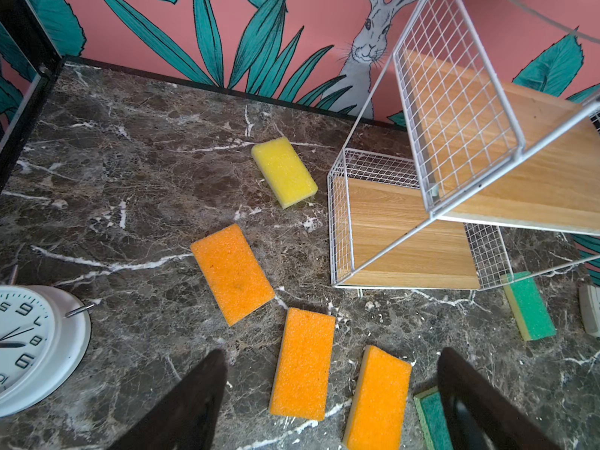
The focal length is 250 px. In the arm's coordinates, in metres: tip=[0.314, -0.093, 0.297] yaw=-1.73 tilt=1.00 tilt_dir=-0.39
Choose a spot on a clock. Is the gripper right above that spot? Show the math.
Clock: at (33, 342)
Spot straight below the gripper: (260, 361)
Gap right in the image ≈ -0.217 m
Gap up in the image ≈ 0.015 m
Image right, in the arm's axes = (cos(yaw), sin(yaw)) = (cos(-1.73), sin(-1.73)) = (-0.159, -0.987)
Image up, in the arm's axes = (-sin(yaw), cos(yaw)) = (0.987, -0.159)
Move = gap right × image right + gap up × image up = -0.217 × (-0.159, -0.987) + 0.015 × (0.987, -0.159) = (0.049, 0.212) m
Goal = tip + move = (0.314, -0.093) + (0.049, 0.212) = (0.363, 0.119) m
Distance to move = √(0.049² + 0.212²) = 0.218 m
Lined up (within 0.02 m)? 0.218 ≥ 0.02, so no
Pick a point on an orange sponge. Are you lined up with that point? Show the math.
Orange sponge: at (238, 283)
Spot straight below the gripper: (260, 361)
Gap right in the image ≈ -0.041 m
Gap up in the image ≈ 0.088 m
Image right, in the arm's axes = (cos(yaw), sin(yaw)) = (cos(-1.73), sin(-1.73)) = (-0.159, -0.987)
Image up, in the arm's axes = (-sin(yaw), cos(yaw)) = (0.987, -0.159)
Move = gap right × image right + gap up × image up = -0.041 × (-0.159, -0.987) + 0.088 × (0.987, -0.159) = (0.093, 0.026) m
Goal = tip + move = (0.314, -0.093) + (0.093, 0.026) = (0.407, -0.067) m
Distance to move = √(0.093² + 0.026²) = 0.097 m
Lined up (within 0.02 m)? 0.097 ≥ 0.02, so no
